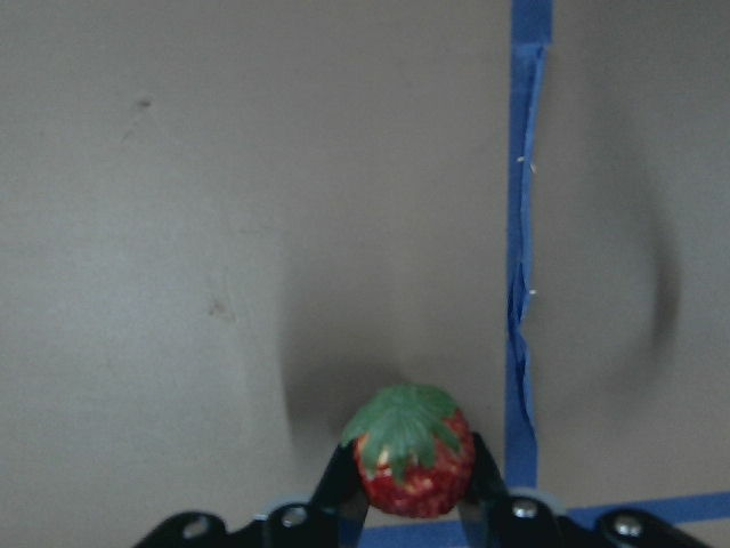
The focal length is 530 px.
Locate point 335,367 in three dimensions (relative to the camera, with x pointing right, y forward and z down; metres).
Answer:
(-0.010, 0.168, 0.029)

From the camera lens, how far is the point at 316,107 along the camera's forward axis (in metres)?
0.150

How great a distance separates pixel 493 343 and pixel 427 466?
0.168 feet

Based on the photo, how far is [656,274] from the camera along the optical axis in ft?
0.545

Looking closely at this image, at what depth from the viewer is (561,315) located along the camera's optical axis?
16.8 centimetres

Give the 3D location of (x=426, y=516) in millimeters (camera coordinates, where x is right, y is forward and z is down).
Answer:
(15, 135, 62)

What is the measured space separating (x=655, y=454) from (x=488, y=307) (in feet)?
0.265

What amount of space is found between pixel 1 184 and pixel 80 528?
114 mm

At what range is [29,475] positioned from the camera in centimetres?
17.2

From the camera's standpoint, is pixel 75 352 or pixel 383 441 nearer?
pixel 383 441

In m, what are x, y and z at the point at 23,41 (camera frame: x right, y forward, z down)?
(-0.093, 0.143, -0.064)

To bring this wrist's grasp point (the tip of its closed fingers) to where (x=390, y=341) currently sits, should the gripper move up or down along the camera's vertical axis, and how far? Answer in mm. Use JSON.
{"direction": "up", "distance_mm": 37}

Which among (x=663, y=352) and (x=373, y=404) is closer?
(x=373, y=404)

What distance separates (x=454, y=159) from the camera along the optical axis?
0.155 meters

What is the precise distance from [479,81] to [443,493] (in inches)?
4.41

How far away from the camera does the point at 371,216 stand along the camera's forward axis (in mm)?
158

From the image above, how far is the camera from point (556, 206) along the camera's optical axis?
160 millimetres

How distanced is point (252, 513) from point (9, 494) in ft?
0.262

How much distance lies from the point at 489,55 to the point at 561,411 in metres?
0.114

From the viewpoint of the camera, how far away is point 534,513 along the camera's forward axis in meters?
0.111

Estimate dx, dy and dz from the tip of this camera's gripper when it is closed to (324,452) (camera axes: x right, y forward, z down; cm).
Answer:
(-2.6, 1.5, 0.1)

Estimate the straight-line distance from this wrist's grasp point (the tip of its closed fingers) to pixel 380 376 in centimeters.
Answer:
2.8

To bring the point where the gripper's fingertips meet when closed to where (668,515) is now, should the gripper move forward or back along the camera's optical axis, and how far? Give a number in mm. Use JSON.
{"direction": "forward", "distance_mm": 25}

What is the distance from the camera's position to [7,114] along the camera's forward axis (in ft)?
0.481

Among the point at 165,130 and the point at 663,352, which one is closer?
the point at 165,130
